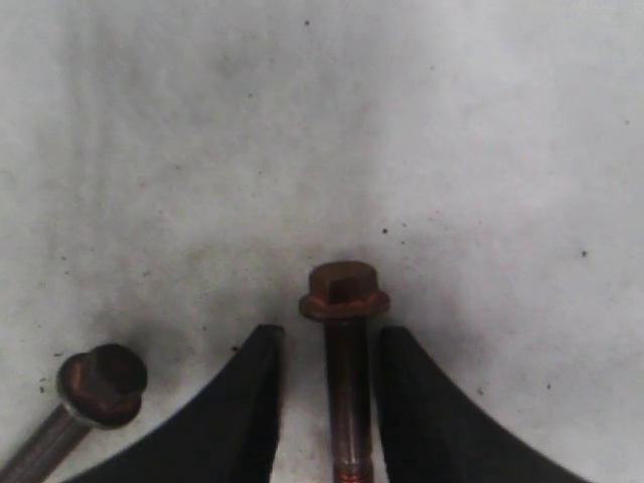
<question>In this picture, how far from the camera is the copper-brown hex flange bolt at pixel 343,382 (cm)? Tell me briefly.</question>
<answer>The copper-brown hex flange bolt at pixel 343,382 is at a depth of 11.2 cm.</answer>
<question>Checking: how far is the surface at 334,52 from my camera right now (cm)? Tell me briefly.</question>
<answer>Measured from the camera, the surface at 334,52 is 11.4 cm away.</answer>
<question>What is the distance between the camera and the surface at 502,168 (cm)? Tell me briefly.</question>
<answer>The surface at 502,168 is at a depth of 11.6 cm.</answer>
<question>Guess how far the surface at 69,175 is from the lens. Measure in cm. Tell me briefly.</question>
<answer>The distance between the lens and the surface at 69,175 is 12.0 cm.</answer>
